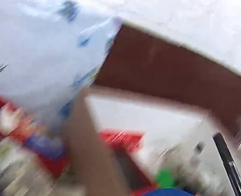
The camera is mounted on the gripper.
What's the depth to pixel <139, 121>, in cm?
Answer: Approx. 51.5 centimetres
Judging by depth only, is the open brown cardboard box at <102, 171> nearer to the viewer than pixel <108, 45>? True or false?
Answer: True
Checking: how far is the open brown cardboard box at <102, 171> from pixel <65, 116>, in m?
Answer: Approx. 0.189 metres
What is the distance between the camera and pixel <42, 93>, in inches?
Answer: Approx. 17.3 inches
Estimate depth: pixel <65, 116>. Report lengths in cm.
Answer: Approx. 47.5 centimetres
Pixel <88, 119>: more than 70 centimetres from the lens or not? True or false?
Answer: False
